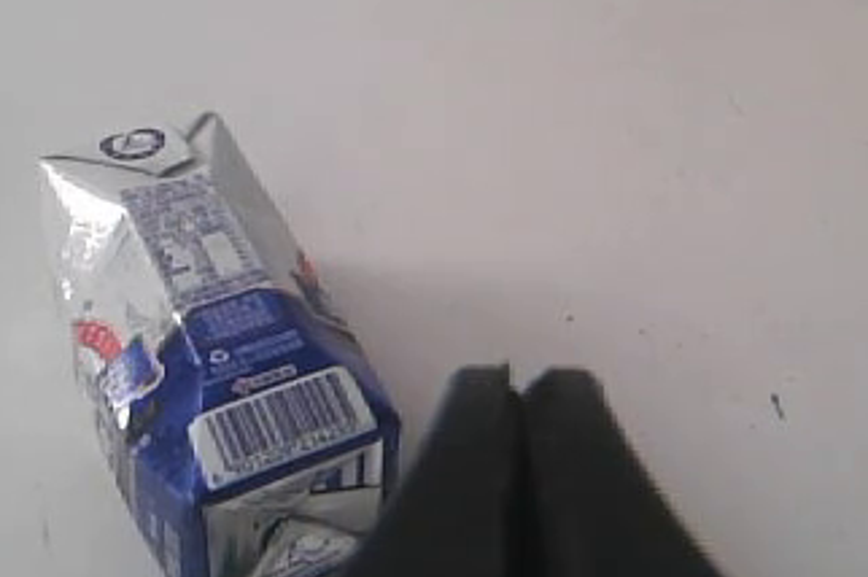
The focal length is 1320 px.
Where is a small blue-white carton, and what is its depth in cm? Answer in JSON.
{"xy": [219, 373], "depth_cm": 24.9}
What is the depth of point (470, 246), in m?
0.357
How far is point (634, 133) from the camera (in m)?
0.407
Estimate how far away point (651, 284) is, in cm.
35.4
